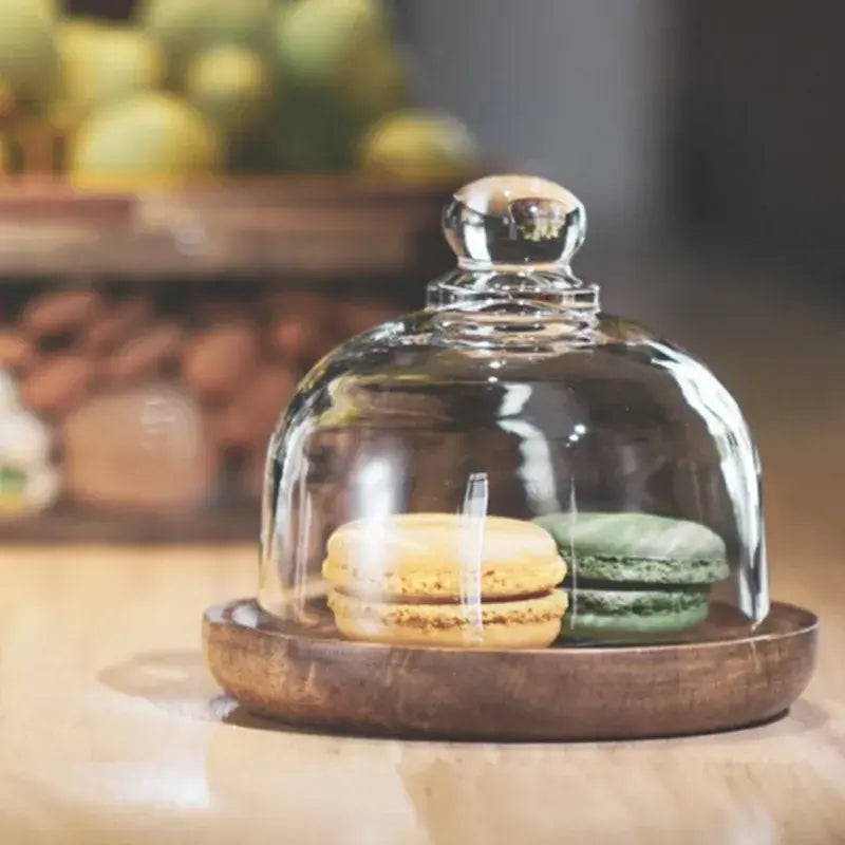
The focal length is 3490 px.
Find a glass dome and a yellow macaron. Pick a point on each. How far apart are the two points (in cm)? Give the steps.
Glass dome: pixel (512, 463), depth ≈ 71.9 cm
Yellow macaron: pixel (446, 581), depth ≈ 68.3 cm
Difference across the image ≈ 2.7 cm
Depth difference = 71.9 − 68.3 = 3.6 cm
Straight-line distance = √(difference across the image² + depth difference²) = √(2.7² + 3.6²) = 4.5 cm
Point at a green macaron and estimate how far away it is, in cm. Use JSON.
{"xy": [636, 571], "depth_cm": 69.0}
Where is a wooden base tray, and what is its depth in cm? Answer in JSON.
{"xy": [515, 680], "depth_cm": 66.6}
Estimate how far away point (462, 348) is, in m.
0.719
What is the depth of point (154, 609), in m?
0.854
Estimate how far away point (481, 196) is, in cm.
70.2
